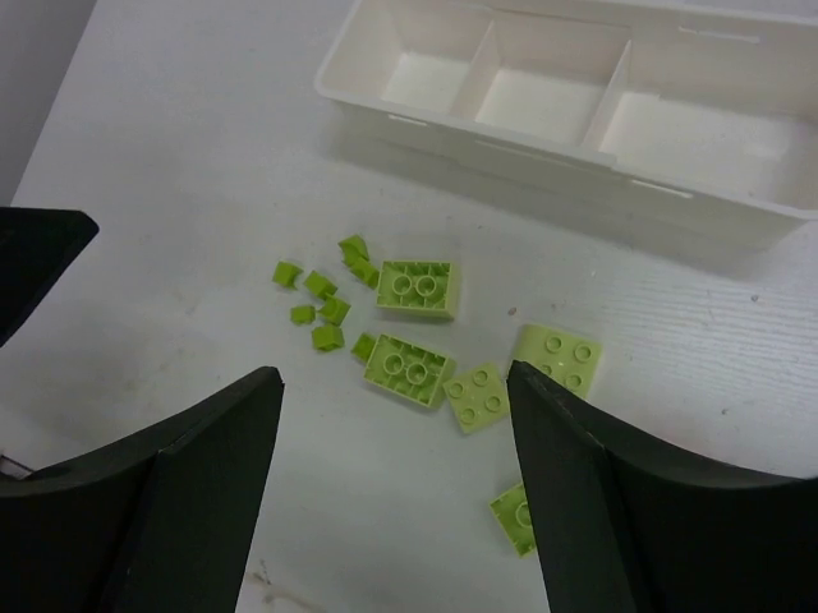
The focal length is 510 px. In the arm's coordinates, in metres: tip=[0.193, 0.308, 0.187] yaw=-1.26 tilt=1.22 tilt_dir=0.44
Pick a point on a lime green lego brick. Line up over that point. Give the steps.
Lime green lego brick: pixel (476, 392)
Where the gripper would land: (495, 421)
Error right in the picture ≈ -0.009 m
Error up in the picture ≈ 0.017 m
Picture right, in the arm's axes = (cos(yaw), sin(yaw)) = (cos(-1.26), sin(-1.26)) = (0.306, -0.952)
Picture up, in the arm's axes = (-sin(yaw), cos(yaw)) = (0.952, 0.306)
Move = error right × picture right + error up × picture up = -0.009 × (0.306, -0.952) + 0.017 × (0.952, 0.306) = (0.013, 0.014) m
New position = tip + move = (0.193, 0.308) + (0.013, 0.014) = (0.206, 0.322) m
Distance to move = √(0.013² + 0.014²) = 0.019 m
Lined up already (within 0.02 m)? 0.019 < 0.02, so yes
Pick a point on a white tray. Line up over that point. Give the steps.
White tray: pixel (671, 114)
Where the gripper would land: (495, 421)
Error right in the picture ≈ 0.119 m
Error up in the picture ≈ 0.176 m
Picture right, in the arm's axes = (cos(yaw), sin(yaw)) = (cos(-1.26), sin(-1.26)) = (0.306, -0.952)
Picture up, in the arm's axes = (-sin(yaw), cos(yaw)) = (0.952, 0.306)
Move = error right × picture right + error up × picture up = 0.119 × (0.306, -0.952) + 0.176 × (0.952, 0.306) = (0.204, -0.059) m
New position = tip + move = (0.193, 0.308) + (0.204, -0.059) = (0.397, 0.249) m
Distance to move = √(0.204² + (-0.059)²) = 0.212 m
Lined up already (within 0.02 m)? 0.212 ≥ 0.02, so no
